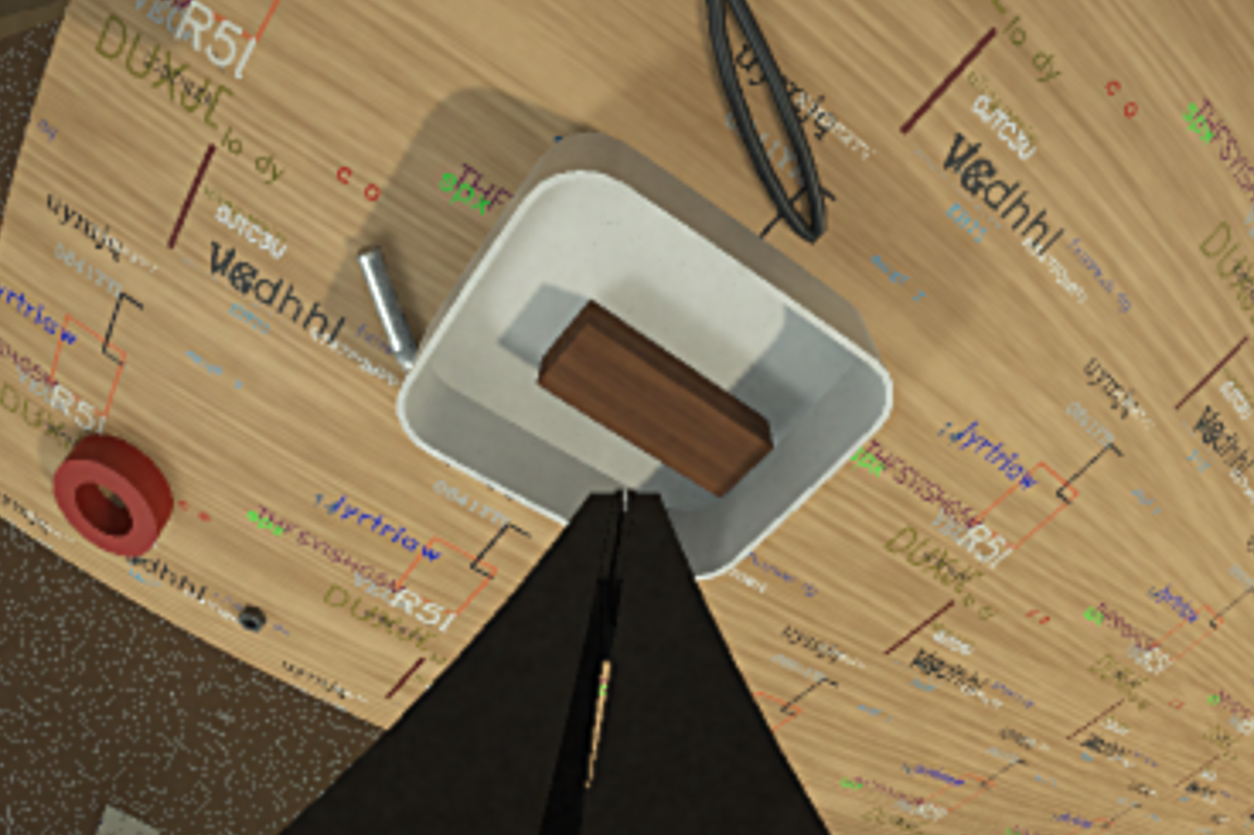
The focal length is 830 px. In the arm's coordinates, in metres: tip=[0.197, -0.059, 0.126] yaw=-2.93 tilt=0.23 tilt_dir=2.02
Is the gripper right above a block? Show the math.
Block: at (655, 400)
Going straight down, the gripper lands at: (634, 196)
Offset right in the image ≈ 0.005 m
Offset up in the image ≈ -0.067 m
Image right, in the arm's axes = (cos(yaw), sin(yaw)) = (cos(-2.93), sin(-2.93)) = (-0.978, -0.210)
Image up, in the arm's axes = (-sin(yaw), cos(yaw)) = (0.210, -0.978)
Move = offset right * image right + offset up * image up = 0.005 * (-0.978, -0.210) + (-0.067) * (0.210, -0.978) = (-0.019, 0.064) m
Goal = tip + move = (0.197, -0.059) + (-0.019, 0.064) = (0.178, 0.005) m
Distance to move = sqrt((-0.019)^2 + 0.064^2) = 0.067 m
Lined up (within 0.02 m)? 0.067 >= 0.02, so no
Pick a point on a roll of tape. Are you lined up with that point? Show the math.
Roll of tape: at (127, 478)
Going straight down, the gripper lands at: (634, 196)
Offset right in the image ≈ -0.221 m
Offset up in the image ≈ -0.106 m
Image right, in the arm's axes = (cos(yaw), sin(yaw)) = (cos(-2.93), sin(-2.93)) = (-0.978, -0.210)
Image up, in the arm's axes = (-sin(yaw), cos(yaw)) = (0.210, -0.978)
Move = offset right * image right + offset up * image up = -0.221 * (-0.978, -0.210) + (-0.106) * (0.210, -0.978) = (0.194, 0.150) m
Goal = tip + move = (0.197, -0.059) + (0.194, 0.150) = (0.391, 0.091) m
Distance to move = sqrt(0.194^2 + 0.150^2) = 0.245 m
Lined up (within 0.02 m)? 0.245 >= 0.02, so no
